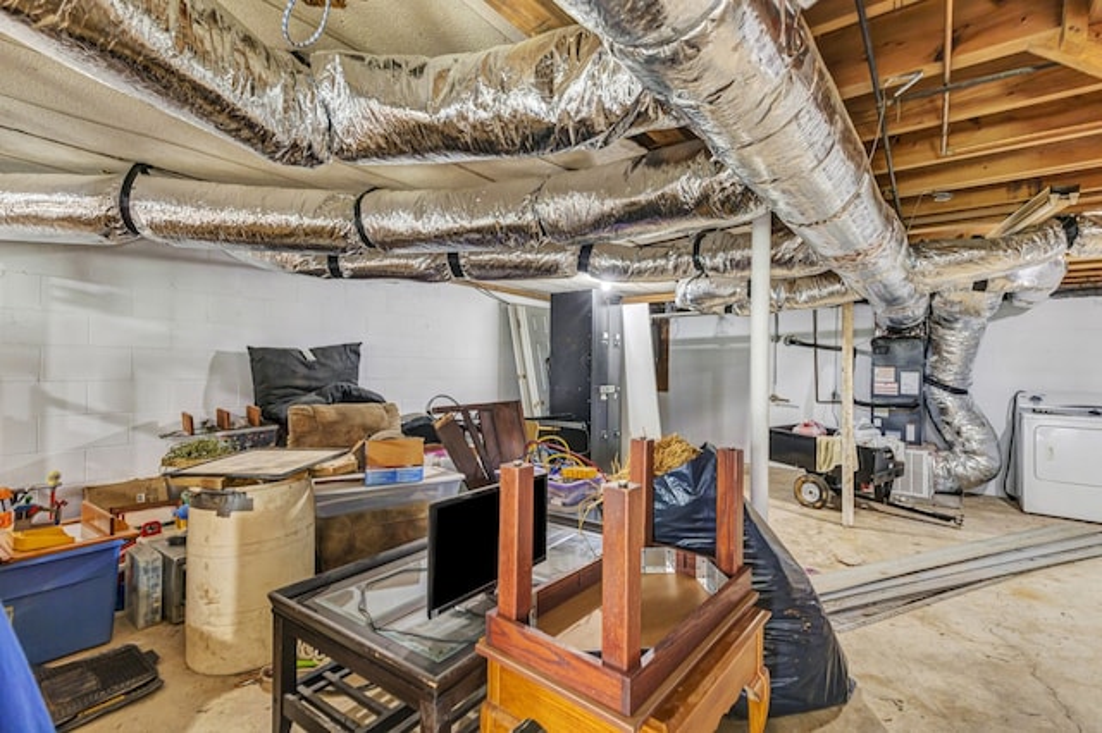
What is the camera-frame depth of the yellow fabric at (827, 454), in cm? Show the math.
Opposite edges: (828, 435), (828, 472)
Physical size across the view ~ 32.7 cm
Apparent size = 472 - 435 = 37 px
Focal length ~ 510 px
Distance from the camera = focal length * physical size / apparent size = 510 * 32.7 / 37 = 450.7 cm
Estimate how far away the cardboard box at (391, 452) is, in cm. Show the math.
Opposite edges: (364, 452), (424, 450)
Physical size across the view ~ 30.7 cm
Apparent size = sqrt((424 - 364)**2 + (452 - 450)**2) = 60 px
Distance from the camera = focal length * physical size / apparent size = 510 * 30.7 / 60 = 260.9 cm
